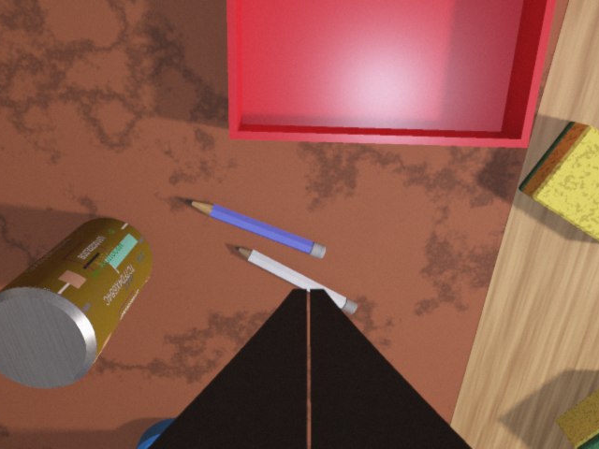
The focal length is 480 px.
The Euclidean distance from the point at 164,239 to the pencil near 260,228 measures 7.8 centimeters.
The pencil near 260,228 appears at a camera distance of 36.0 centimeters.
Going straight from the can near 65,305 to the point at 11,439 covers 27.6 centimeters.
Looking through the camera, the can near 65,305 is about 25.7 centimeters away.
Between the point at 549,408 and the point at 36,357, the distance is 41.7 centimeters.
